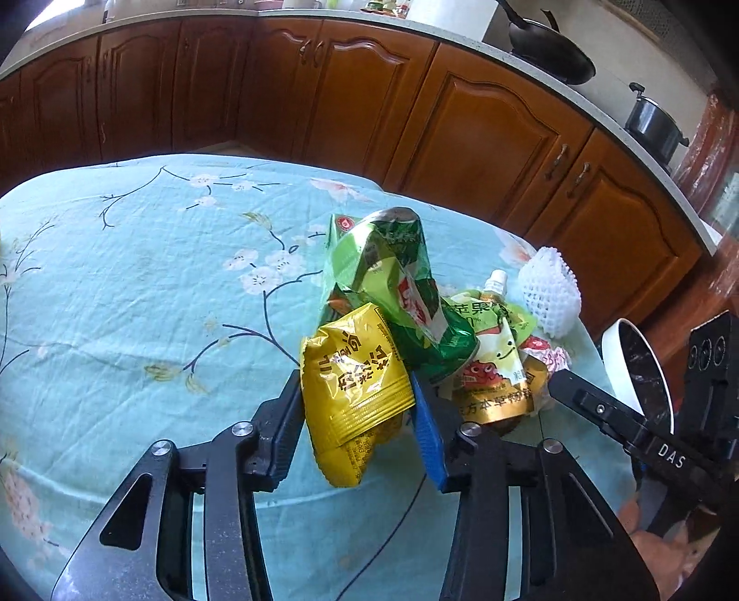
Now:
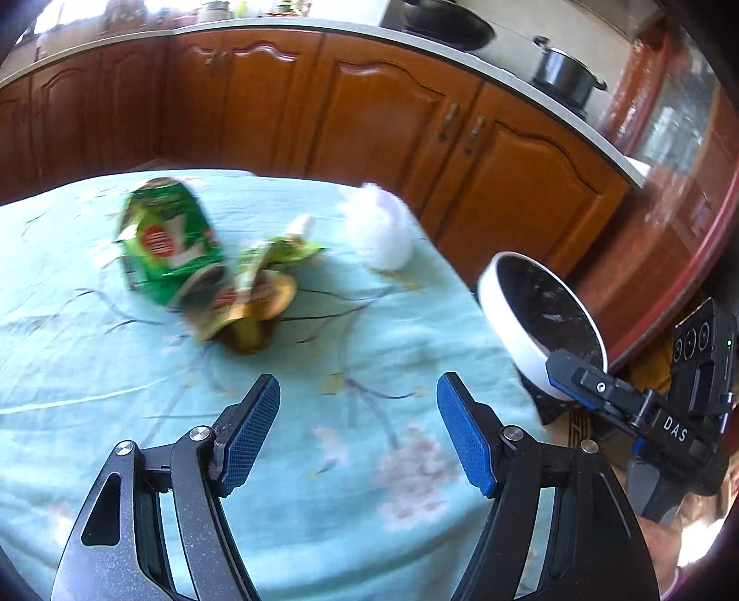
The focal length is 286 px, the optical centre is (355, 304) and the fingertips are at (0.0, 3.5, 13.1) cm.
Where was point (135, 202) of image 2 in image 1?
[379, 238]
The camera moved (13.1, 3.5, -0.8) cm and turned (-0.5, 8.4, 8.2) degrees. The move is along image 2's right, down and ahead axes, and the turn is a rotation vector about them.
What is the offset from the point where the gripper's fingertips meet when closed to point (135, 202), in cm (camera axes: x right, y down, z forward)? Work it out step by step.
Match in image 1: (379, 238)
Lens distortion: too large to triangulate
Estimated depth ≈ 13.2 cm
Right of the camera ≈ -14.0 cm
Down from the camera ≈ -6.4 cm
From the fingertips = (right, down, depth) - fingertips = (-14.0, -6.4, 13.2) - (0.0, 3.5, 13.1) = (-14.0, -9.9, 0.1) cm
Is that point where the fingertips would close? no
